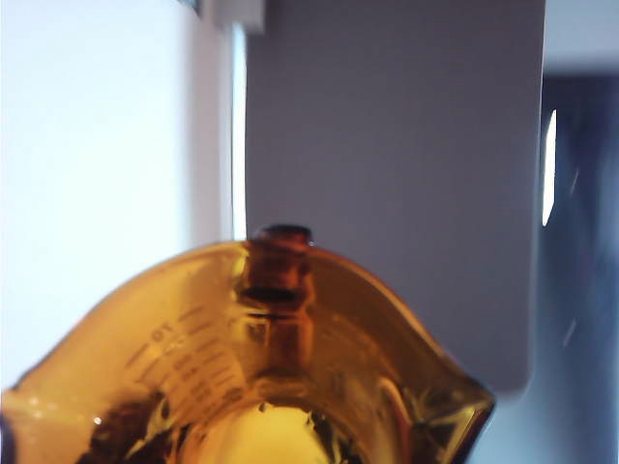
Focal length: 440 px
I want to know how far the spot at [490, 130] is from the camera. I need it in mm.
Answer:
445 millimeters
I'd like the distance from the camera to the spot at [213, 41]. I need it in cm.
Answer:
48.4 centimeters
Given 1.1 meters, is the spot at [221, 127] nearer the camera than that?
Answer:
yes
